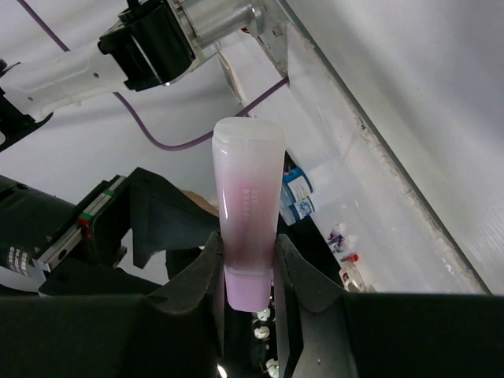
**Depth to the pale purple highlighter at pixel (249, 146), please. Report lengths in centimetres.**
around 10.1 centimetres

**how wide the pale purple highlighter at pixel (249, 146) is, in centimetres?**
around 2.2 centimetres

